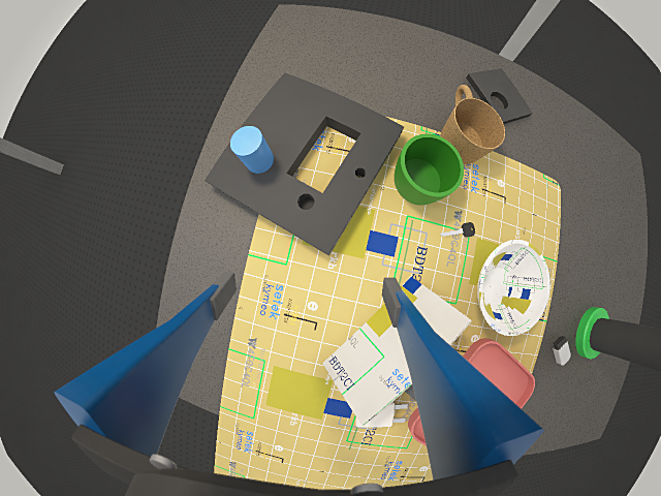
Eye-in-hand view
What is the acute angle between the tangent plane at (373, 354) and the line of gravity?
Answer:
approx. 39°
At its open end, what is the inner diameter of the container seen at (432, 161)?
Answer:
approx. 7 centimeters
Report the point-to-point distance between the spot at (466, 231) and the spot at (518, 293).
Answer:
approx. 11 centimeters
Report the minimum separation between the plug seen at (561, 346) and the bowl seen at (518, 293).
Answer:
approx. 11 centimeters
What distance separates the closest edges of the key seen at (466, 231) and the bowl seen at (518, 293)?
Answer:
approx. 4 centimeters
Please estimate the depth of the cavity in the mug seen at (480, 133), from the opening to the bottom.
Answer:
approx. 6 centimeters
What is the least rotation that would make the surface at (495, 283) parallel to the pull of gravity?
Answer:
approx. 90°
